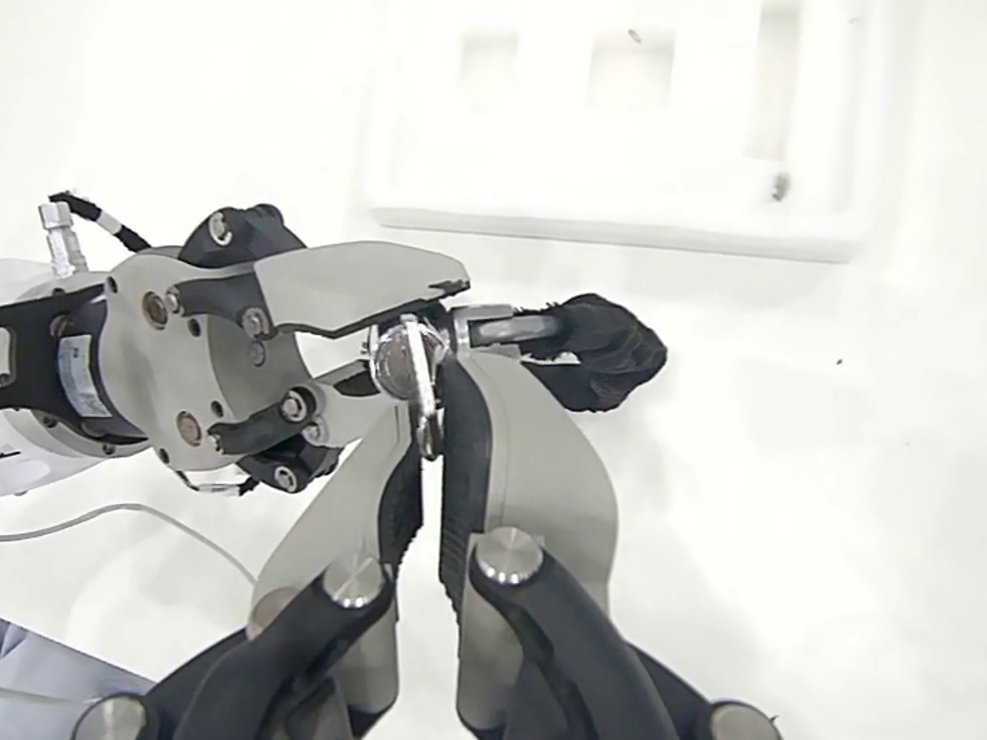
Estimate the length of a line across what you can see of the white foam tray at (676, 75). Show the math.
True size ≈ 30.6 cm
Edges: (383, 48), (884, 83)
Size in the image = sqrt((884 - 383)^2 + (83 - 48)^2) = 502 px
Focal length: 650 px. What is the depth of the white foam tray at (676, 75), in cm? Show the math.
Depth = focal length * true size / size in the image = 650 * 30.6 / 502 = 39.6 cm
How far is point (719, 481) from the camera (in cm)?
40.1
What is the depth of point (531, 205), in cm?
39.4
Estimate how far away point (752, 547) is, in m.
0.394
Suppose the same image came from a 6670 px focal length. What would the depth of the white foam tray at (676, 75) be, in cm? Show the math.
Depth = focal length * true size / size in the image = 6670 * 30.6 / 502 = 406.6 cm
